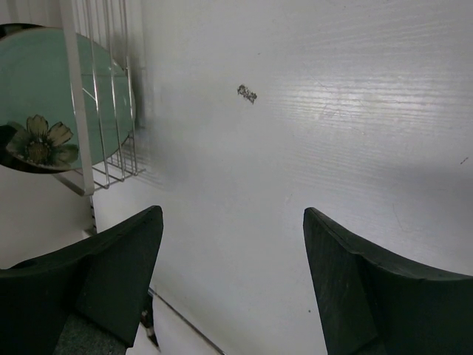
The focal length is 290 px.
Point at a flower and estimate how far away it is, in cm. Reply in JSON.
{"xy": [38, 144], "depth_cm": 42.2}
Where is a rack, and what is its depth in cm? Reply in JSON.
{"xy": [100, 20], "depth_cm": 51.5}
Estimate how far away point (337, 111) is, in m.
0.25
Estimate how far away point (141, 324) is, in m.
0.67
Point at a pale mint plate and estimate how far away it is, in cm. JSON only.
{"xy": [35, 84], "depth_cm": 40.9}
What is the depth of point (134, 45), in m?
0.46
